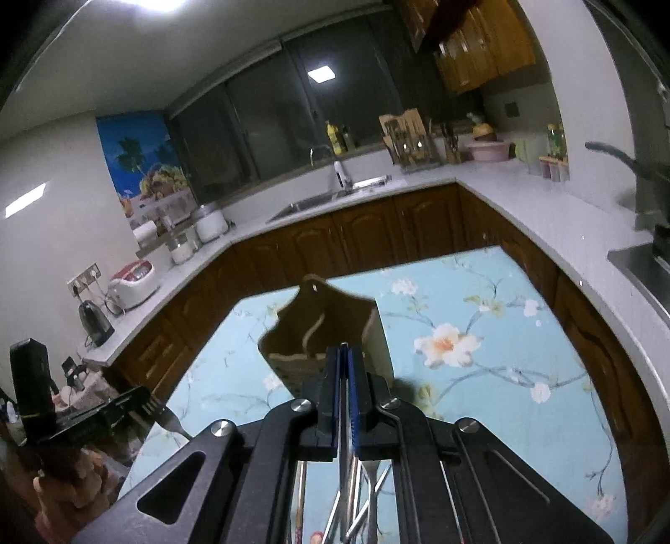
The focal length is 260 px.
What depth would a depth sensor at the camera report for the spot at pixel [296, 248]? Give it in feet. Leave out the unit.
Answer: 5.1
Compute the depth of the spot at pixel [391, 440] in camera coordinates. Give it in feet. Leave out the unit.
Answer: 0.2
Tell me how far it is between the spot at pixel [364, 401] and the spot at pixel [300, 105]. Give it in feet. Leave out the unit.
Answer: 7.3
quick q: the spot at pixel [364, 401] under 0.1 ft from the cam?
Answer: No.
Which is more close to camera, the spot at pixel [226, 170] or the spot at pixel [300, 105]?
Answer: spot at pixel [300, 105]
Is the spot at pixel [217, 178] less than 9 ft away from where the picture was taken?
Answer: Yes.
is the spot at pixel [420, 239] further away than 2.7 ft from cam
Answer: Yes.
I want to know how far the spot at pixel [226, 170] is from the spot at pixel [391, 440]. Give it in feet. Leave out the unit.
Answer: 8.2
